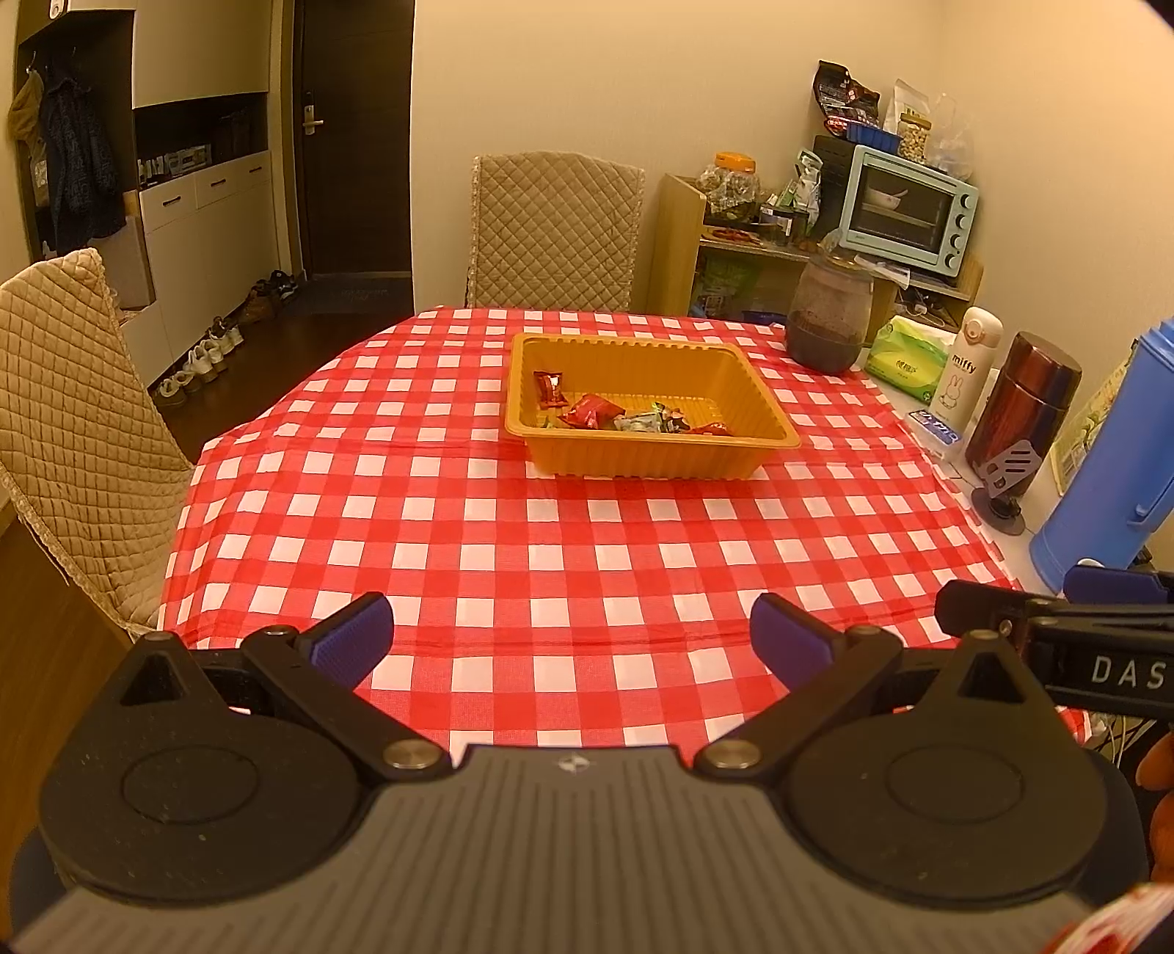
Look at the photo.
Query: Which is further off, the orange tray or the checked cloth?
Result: the orange tray
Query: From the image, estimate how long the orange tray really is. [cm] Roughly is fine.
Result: around 28 cm
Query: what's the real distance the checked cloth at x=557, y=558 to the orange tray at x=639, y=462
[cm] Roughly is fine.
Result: around 13 cm
